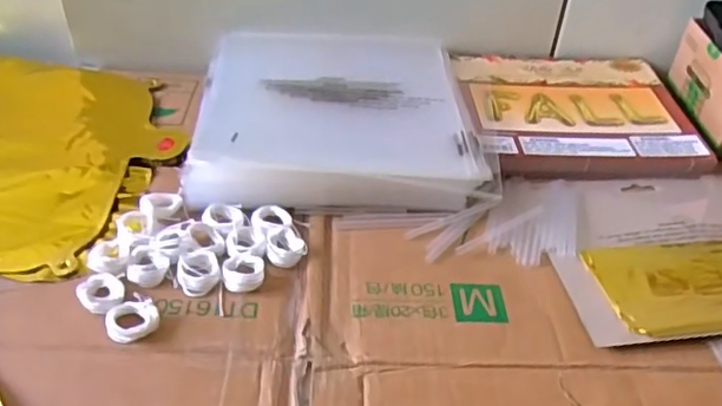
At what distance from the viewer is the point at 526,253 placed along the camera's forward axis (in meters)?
0.475

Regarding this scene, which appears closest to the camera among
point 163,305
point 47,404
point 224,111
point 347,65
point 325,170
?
point 47,404

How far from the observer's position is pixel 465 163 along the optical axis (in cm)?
50.5

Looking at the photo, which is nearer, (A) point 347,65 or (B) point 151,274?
(B) point 151,274

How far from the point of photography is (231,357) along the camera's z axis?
15.70 inches

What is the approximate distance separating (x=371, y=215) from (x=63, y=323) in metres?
0.217

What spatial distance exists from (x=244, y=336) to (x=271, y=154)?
0.149 m

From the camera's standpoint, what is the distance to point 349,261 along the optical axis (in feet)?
1.520

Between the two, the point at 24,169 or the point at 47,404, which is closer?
the point at 47,404

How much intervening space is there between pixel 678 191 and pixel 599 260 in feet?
0.435

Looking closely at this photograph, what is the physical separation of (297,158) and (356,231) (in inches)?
2.78

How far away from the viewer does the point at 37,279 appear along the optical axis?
0.438m

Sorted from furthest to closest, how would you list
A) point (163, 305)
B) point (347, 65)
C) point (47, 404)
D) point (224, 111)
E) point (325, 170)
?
point (347, 65) → point (224, 111) → point (325, 170) → point (163, 305) → point (47, 404)

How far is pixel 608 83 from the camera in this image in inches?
25.02

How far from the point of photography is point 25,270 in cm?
44.3

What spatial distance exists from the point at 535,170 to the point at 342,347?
231mm

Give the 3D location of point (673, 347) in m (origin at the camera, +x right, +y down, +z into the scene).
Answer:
(0.190, 0.088, 0.415)

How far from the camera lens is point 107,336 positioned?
402 mm

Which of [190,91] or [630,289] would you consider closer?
[630,289]

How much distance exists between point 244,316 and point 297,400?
0.070m

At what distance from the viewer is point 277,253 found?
0.461 meters

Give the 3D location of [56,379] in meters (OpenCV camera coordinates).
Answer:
(-0.171, 0.099, 0.382)

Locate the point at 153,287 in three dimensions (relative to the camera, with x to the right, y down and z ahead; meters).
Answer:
(-0.134, 0.055, 0.440)
